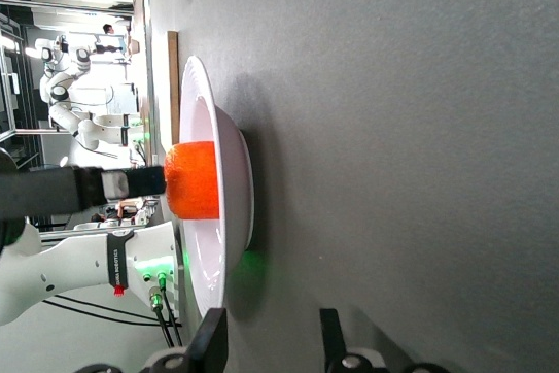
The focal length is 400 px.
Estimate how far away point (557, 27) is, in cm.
8.1
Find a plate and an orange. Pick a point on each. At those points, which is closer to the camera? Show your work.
Plate: pixel (225, 214), depth ≈ 24.0 cm
Orange: pixel (194, 179), depth ≈ 29.2 cm
Comparison: 24.0 < 29.2
Closer to the camera: plate
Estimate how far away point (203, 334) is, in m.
0.140
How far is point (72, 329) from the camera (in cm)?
92.3
